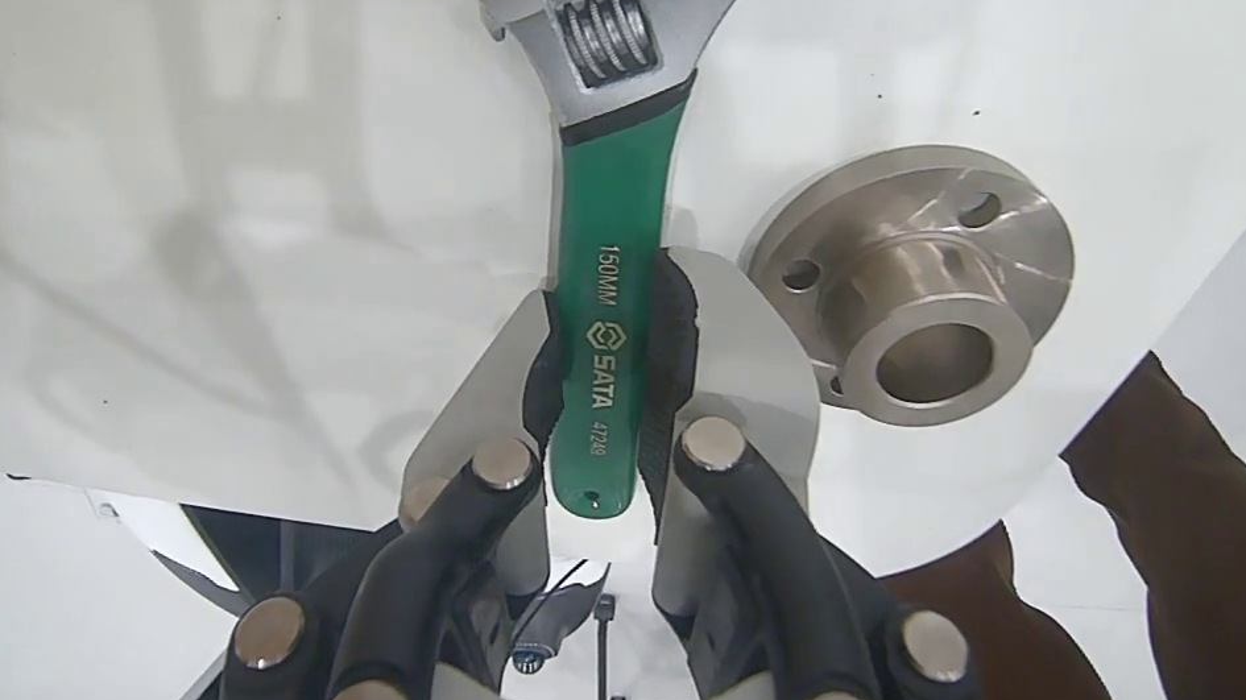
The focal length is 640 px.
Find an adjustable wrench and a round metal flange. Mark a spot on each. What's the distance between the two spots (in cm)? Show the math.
Adjustable wrench: pixel (625, 17), depth ≈ 8.6 cm
Round metal flange: pixel (918, 288), depth ≈ 9.7 cm
Difference in the image plane ≈ 5.9 cm
Depth difference = 9.7 − 8.6 = 1.1 cm
Distance = √(difference in the image plane² + depth difference²) = √(5.9² + 1.1²) = 6.0 cm
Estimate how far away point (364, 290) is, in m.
0.130
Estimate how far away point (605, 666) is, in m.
1.566
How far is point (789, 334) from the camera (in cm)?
10.1
